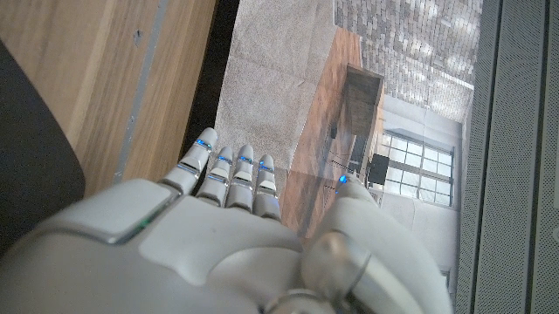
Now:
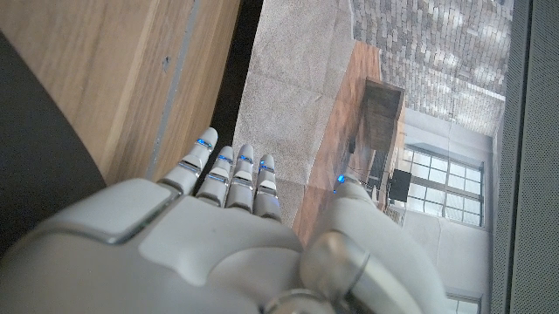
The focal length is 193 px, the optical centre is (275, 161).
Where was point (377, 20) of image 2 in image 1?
[358, 7]
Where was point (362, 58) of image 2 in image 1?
[344, 45]
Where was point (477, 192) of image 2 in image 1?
[448, 174]
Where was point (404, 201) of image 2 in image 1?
[382, 184]
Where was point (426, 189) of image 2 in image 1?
[403, 173]
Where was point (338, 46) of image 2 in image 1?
[320, 32]
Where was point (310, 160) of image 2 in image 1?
[293, 146]
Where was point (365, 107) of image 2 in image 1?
[346, 94]
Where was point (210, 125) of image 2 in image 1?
[191, 109]
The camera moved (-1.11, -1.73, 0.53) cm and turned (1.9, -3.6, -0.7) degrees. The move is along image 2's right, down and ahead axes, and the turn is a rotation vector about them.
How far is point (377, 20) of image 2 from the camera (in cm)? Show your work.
In image 1: (358, 7)
Lens distortion: small, but non-square pixels can throw off triangulation
Estimated depth ≈ 53.2 cm
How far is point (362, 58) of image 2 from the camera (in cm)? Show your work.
In image 1: (344, 45)
Lens distortion: small, but non-square pixels can throw off triangulation
Estimated depth ≈ 52.0 cm
